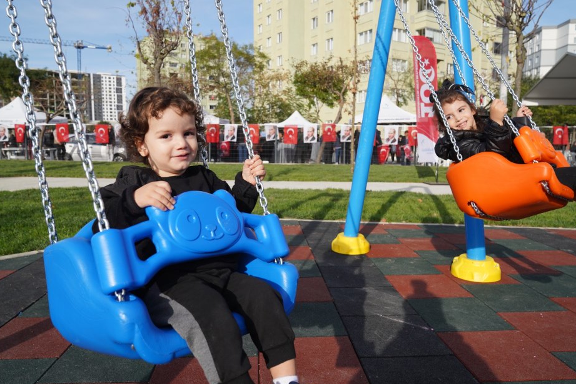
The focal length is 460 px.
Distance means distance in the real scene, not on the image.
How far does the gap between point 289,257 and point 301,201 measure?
10.1ft

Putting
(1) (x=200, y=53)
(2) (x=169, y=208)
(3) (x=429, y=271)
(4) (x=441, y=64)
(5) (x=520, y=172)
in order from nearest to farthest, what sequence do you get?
(2) (x=169, y=208)
(5) (x=520, y=172)
(3) (x=429, y=271)
(1) (x=200, y=53)
(4) (x=441, y=64)

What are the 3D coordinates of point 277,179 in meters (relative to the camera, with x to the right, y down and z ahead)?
(-0.25, -0.29, 10.73)

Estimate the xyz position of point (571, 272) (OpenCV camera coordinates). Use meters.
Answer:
(2.42, 0.69, 3.94)

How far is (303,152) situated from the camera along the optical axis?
676 inches

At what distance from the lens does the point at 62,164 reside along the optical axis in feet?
48.1

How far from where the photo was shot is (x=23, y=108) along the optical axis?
19.1 m

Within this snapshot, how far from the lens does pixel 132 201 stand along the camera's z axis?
67.8 inches

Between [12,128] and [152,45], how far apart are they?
1032 cm

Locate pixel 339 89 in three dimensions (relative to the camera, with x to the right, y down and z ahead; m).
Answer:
(3.07, -6.07, 27.11)

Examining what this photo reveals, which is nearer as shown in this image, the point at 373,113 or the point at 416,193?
the point at 373,113

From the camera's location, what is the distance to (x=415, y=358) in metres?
2.37

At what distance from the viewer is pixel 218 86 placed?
28.3m

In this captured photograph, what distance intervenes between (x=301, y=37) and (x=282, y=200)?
36251 millimetres

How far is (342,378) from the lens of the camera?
2172 millimetres

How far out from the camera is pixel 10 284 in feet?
11.1

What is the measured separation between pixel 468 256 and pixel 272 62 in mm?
42960

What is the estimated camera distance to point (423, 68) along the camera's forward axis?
7.72 ft

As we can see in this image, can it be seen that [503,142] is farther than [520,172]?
Yes

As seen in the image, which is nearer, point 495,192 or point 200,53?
point 495,192

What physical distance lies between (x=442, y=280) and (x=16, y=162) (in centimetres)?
1571

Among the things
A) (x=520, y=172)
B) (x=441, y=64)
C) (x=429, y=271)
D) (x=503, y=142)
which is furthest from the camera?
(x=441, y=64)

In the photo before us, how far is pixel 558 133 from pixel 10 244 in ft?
51.1
